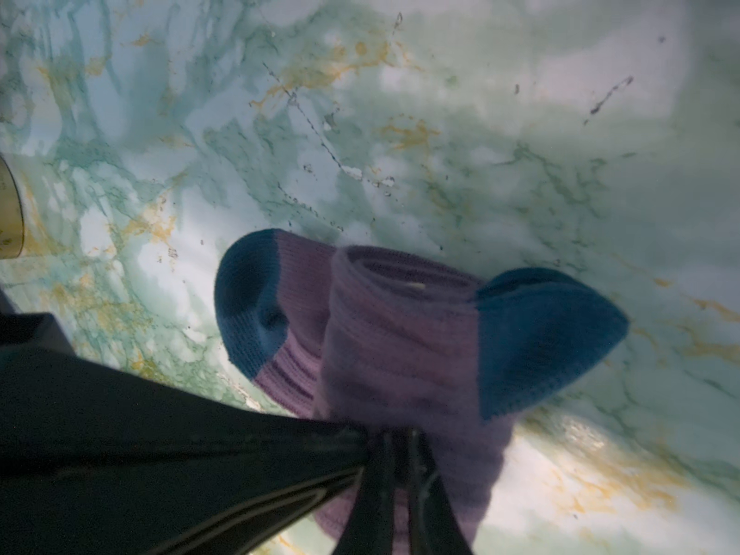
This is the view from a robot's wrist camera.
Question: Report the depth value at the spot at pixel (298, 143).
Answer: 14.2 cm or so.

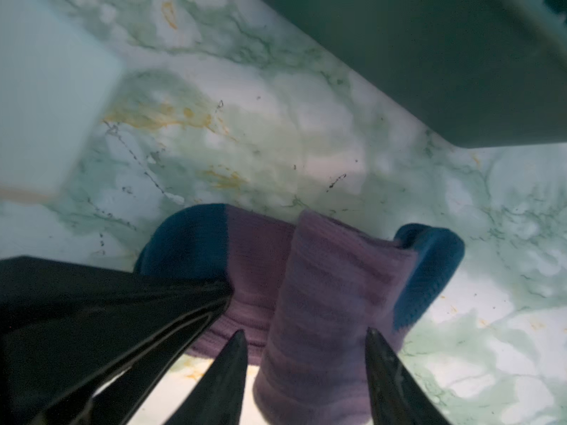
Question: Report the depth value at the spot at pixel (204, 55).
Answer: 12.6 cm or so.

